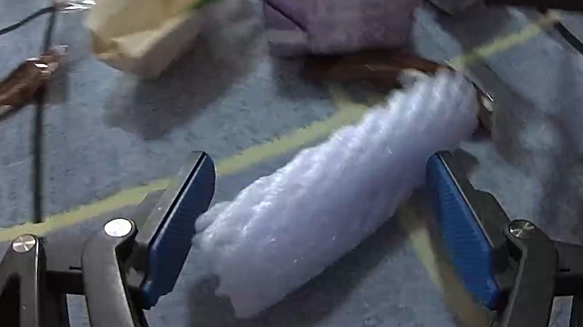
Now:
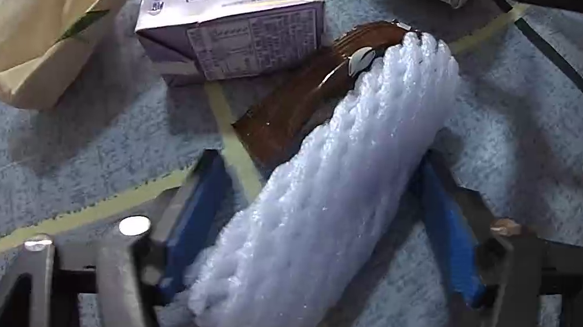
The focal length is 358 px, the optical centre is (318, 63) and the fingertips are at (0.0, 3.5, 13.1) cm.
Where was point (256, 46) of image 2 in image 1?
[361, 23]
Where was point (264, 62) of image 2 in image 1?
[363, 39]
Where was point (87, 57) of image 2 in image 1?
[194, 35]
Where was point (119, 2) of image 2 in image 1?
out of view
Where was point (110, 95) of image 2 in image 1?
[220, 67]
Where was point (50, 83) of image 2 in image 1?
[163, 53]
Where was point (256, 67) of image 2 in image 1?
[356, 44]
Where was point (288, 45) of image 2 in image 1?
[386, 25]
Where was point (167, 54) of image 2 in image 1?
[285, 23]
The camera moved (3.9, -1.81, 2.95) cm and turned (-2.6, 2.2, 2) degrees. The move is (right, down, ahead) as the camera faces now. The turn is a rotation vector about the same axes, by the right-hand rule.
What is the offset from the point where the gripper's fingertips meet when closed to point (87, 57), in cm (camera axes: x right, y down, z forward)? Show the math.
Same point in image 1: (194, 35)
Lens distortion: too large to triangulate
Depth by eye ≈ 13.6 cm
Right of the camera ≈ -10.4 cm
Down from the camera ≈ -0.3 cm
From the fingertips = (right, down, depth) - fingertips = (-10.4, -0.3, 13.6) - (0.0, 3.5, 13.1) = (-10.4, -3.8, 0.5) cm
Between the fingers? no
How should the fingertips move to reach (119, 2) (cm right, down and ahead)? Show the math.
Same point in image 1: out of view, so can't triangulate
Depth by eye ≈ 13.4 cm
Right of the camera ≈ -8.5 cm
Down from the camera ≈ -2.7 cm
From the fingertips = (right, down, depth) - fingertips = (-8.5, -2.7, 13.4) - (0.0, 3.5, 13.1) = (-8.5, -6.2, 0.3) cm
Between the fingers? no
